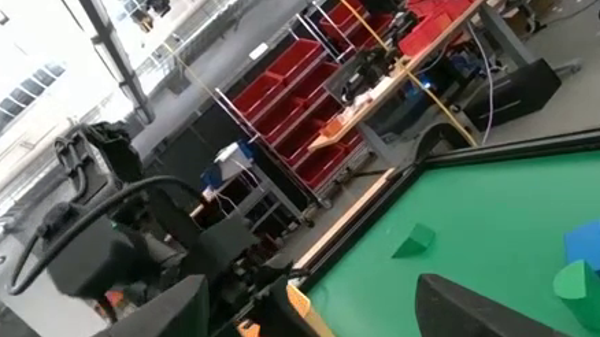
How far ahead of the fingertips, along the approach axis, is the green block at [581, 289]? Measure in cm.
approx. 15.3 centimeters
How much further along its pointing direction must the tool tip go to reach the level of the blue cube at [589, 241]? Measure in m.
approx. 0.209 meters
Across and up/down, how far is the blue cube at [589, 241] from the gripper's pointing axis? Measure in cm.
right: 23.3 centimeters and down: 8.0 centimeters
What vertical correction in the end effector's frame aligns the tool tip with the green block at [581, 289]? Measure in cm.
down: 8.9 centimeters
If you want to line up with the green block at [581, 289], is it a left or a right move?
right
